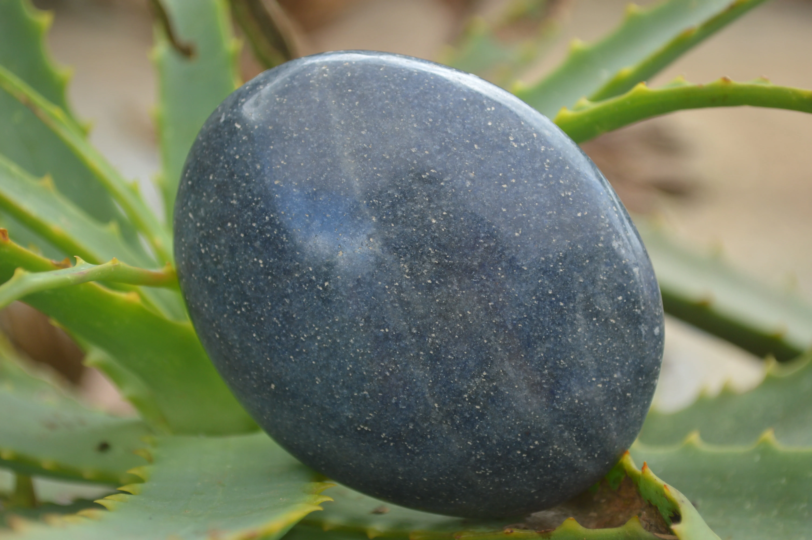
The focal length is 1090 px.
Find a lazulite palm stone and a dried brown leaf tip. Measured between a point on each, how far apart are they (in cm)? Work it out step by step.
Lazulite palm stone: at (418, 283), depth ≈ 13.6 cm
Dried brown leaf tip: at (602, 510), depth ≈ 15.1 cm
Offset in the image plane ≈ 4.1 cm
Depth offset = 15.1 - 13.6 = 1.5 cm
Total distance = sqrt(offset in the image plane^2 + depth offset^2) = sqrt(4.1^2 + 1.5^2) = 4.4 cm
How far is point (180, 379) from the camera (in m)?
0.17
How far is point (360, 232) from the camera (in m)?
0.14
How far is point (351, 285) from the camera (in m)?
0.14
